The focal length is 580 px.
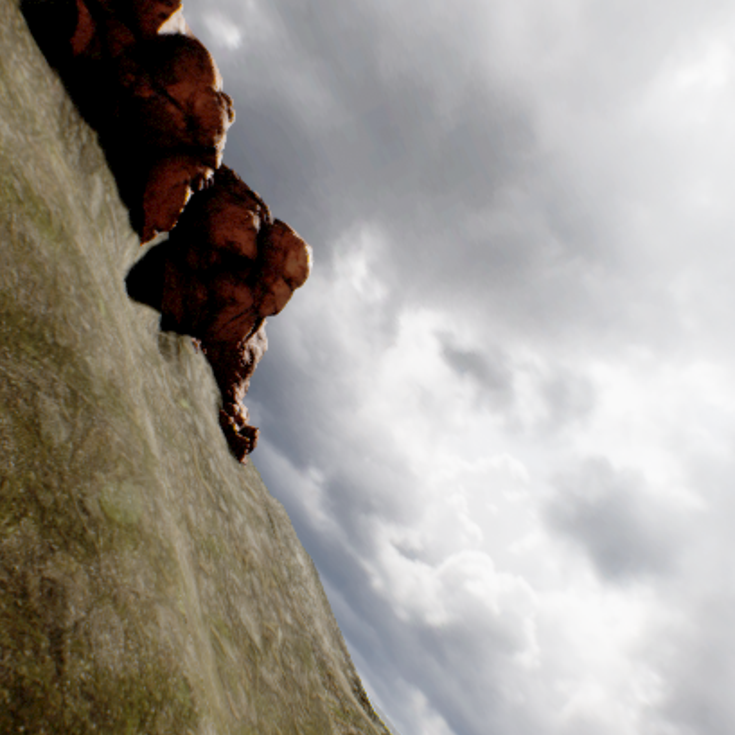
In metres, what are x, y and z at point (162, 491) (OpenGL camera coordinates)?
(-5.32, -3.22, -15.47)

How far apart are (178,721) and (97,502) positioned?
15.0 ft

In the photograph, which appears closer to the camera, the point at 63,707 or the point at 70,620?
the point at 63,707

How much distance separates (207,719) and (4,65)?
1566cm

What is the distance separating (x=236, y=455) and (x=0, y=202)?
19.9 m

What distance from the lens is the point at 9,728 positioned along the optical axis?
8343mm

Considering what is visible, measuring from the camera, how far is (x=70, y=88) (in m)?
17.5

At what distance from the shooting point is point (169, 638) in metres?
12.4

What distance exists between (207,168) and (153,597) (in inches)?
659

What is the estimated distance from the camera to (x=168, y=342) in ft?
83.8

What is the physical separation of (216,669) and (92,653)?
7.85 meters

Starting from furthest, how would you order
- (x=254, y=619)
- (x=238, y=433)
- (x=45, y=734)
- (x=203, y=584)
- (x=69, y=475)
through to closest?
1. (x=238, y=433)
2. (x=254, y=619)
3. (x=203, y=584)
4. (x=69, y=475)
5. (x=45, y=734)

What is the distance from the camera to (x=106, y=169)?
19437mm

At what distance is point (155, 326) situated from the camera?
24.4 meters

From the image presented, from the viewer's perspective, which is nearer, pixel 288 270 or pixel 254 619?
pixel 254 619

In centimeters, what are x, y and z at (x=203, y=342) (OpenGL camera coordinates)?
(-851, 135, -3078)

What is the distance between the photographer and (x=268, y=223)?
3236cm

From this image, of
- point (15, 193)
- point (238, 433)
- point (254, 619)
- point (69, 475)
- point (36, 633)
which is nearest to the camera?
point (36, 633)

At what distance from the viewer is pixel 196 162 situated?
2273cm

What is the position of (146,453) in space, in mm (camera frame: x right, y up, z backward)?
(-5617, -2186, -15152)

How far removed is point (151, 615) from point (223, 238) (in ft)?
69.8

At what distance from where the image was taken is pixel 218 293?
98.4ft

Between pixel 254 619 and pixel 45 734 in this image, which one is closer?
pixel 45 734
